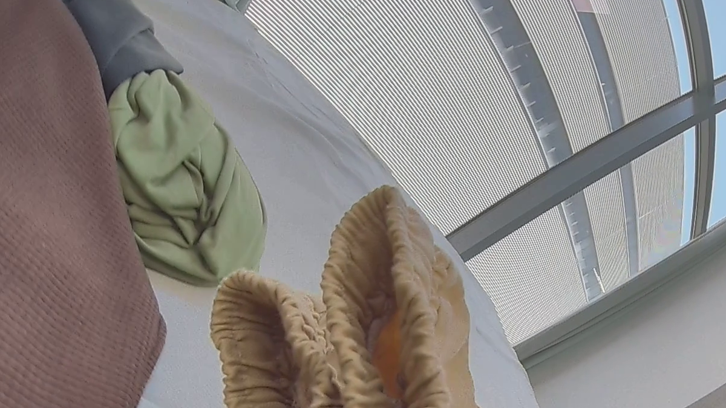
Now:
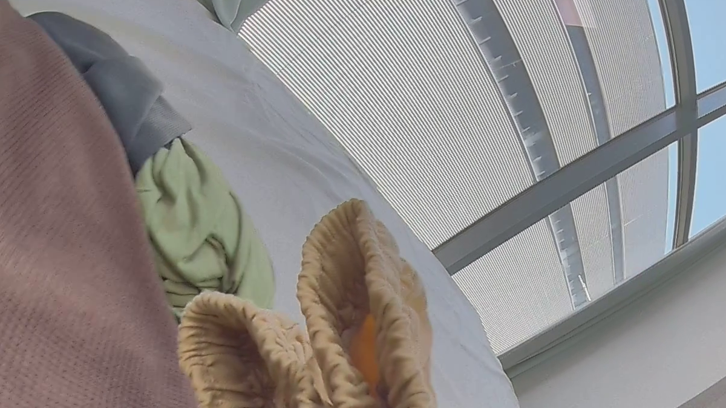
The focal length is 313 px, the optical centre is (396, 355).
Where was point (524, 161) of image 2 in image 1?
[537, 150]
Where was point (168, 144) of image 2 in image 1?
[149, 70]
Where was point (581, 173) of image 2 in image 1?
[595, 159]
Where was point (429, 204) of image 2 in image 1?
[441, 192]
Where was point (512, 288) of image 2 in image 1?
[526, 278]
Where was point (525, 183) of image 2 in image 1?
[538, 170]
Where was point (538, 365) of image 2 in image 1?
[551, 357]
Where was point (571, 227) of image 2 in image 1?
[585, 220]
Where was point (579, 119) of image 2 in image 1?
[593, 110]
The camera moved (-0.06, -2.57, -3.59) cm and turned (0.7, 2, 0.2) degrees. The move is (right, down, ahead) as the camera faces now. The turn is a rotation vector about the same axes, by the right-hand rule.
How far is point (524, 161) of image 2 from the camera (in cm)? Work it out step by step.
In image 1: (537, 150)
Lens distortion: too large to triangulate
Depth ≈ 124.3 cm
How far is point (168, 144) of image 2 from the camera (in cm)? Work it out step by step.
In image 1: (149, 70)
Lens distortion: too large to triangulate
Depth ≈ 13.4 cm
